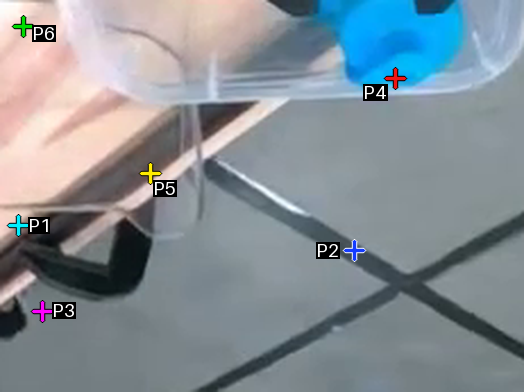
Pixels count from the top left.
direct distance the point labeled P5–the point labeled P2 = 161.2 cm
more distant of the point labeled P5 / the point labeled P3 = the point labeled P3
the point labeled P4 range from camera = 26.3 cm
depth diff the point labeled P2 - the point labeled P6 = 165.3 cm
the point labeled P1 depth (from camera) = 66.2 cm
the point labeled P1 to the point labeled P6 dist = 21.3 cm
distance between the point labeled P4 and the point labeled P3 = 227.7 cm
